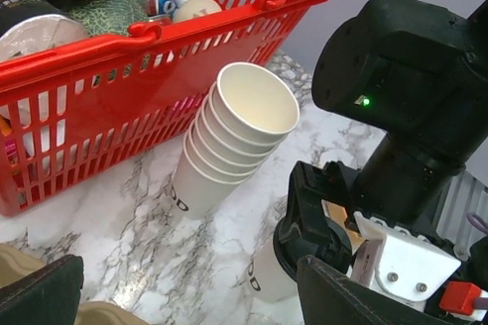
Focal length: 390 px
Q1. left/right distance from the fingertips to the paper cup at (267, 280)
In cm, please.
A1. I'd say 7.9 cm right.

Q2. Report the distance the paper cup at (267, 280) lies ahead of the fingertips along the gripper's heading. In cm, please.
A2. Close to 15.0 cm.

